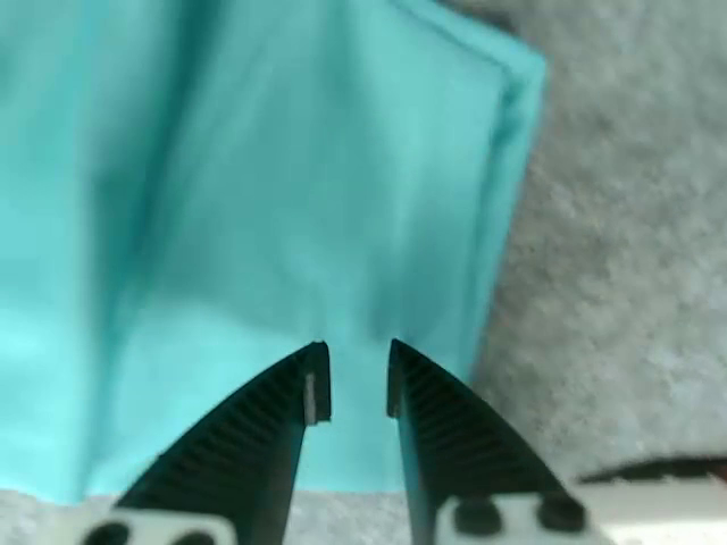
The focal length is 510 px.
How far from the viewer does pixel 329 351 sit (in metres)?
0.128

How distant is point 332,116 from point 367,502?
4.06 inches

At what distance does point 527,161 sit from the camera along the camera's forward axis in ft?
0.359

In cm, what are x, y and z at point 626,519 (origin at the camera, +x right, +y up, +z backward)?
(7.0, -6.4, -13.5)

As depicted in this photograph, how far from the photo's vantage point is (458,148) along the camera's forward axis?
10.5 cm

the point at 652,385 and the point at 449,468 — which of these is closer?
the point at 449,468

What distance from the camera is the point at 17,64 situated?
9.3cm

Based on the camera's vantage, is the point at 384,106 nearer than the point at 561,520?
No

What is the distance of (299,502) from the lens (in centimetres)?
14.2

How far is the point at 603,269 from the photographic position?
0.116 m

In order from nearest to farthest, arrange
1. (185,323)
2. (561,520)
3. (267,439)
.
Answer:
(561,520) → (267,439) → (185,323)

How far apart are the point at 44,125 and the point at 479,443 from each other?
10.1 cm

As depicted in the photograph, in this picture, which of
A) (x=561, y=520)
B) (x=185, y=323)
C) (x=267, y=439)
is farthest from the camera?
(x=185, y=323)

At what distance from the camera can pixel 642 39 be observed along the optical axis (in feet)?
0.329

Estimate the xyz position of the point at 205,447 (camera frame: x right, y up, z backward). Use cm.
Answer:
(-2.8, -3.1, -9.3)

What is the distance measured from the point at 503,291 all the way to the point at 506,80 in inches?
1.79

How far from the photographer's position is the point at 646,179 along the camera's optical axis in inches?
4.46

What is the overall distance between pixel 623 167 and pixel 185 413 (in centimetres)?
12.2

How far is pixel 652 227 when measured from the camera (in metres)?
0.116

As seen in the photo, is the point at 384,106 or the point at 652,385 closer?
the point at 384,106

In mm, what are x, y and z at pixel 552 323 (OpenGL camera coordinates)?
(45, -11, -121)

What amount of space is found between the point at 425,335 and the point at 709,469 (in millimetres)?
92

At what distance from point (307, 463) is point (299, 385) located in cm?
3.8
